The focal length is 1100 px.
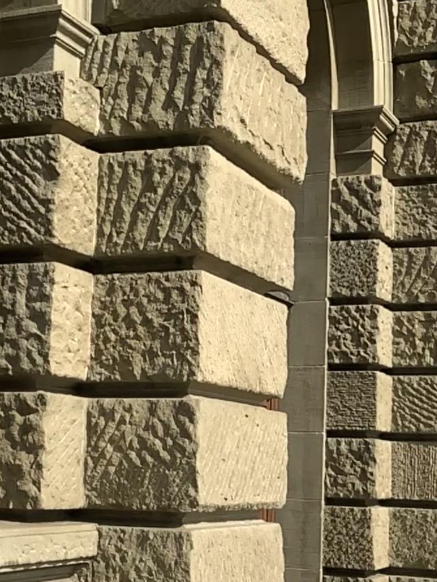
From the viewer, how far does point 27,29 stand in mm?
4572

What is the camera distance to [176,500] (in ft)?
14.0

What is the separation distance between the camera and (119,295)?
172 inches

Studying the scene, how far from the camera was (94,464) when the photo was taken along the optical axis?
424 cm

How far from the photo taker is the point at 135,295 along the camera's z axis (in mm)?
4366

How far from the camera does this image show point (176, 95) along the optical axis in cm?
449

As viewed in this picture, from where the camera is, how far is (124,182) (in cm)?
444

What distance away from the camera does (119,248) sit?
4.39 m
